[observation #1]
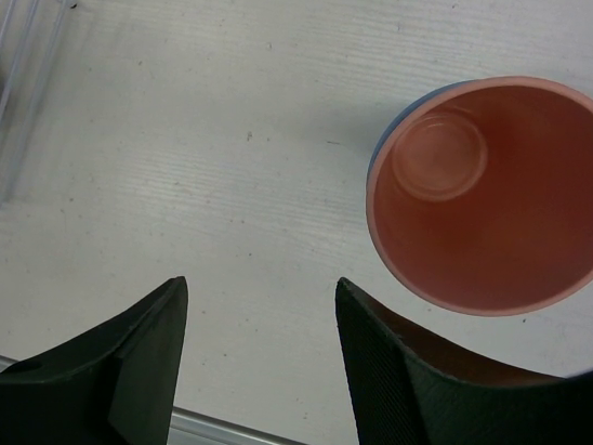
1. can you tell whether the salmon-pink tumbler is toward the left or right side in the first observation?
right
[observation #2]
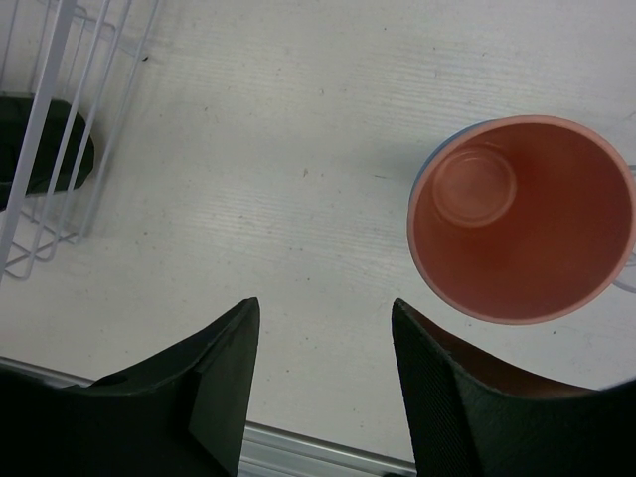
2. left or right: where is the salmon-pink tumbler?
right
